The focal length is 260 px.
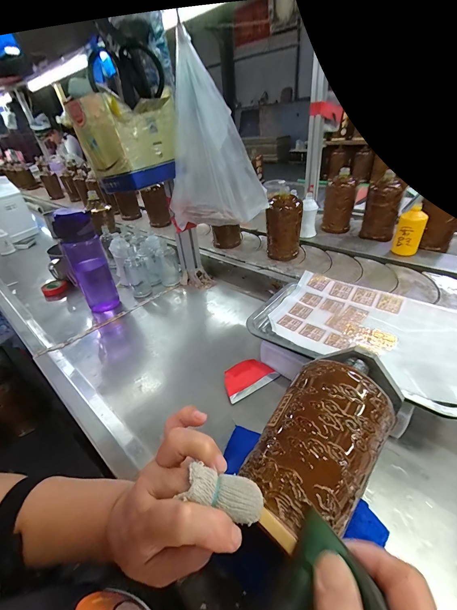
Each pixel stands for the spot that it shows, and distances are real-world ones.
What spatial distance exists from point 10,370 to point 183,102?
2.959 ft

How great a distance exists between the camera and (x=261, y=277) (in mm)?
677

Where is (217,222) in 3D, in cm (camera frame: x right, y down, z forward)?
(-2.3, -17.4, 55.3)

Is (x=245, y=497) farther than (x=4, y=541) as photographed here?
No

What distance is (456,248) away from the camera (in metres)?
0.68

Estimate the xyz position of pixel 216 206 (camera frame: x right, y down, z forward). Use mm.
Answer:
(-24, -198, 525)

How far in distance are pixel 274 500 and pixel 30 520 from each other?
0.21 meters

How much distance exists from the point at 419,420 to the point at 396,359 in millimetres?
83

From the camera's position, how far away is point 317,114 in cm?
91.8

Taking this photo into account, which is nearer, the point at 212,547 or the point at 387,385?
the point at 212,547

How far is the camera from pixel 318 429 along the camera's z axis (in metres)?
0.21

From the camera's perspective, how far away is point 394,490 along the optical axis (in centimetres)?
29.1

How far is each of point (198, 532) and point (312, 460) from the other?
0.09 metres

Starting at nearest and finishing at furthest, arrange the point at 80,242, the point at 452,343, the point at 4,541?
the point at 4,541, the point at 452,343, the point at 80,242

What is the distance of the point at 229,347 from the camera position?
2.481 ft

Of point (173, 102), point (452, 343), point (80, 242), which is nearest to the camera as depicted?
point (452, 343)

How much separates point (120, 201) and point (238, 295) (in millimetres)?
842

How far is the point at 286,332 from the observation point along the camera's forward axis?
0.44m

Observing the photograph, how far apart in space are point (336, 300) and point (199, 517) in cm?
43.3

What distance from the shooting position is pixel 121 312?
608 millimetres

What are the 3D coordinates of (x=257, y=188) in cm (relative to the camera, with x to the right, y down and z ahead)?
(6.2, -25.2, 56.4)

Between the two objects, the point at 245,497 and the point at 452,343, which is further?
the point at 452,343

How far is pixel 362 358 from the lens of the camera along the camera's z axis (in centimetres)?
28.5
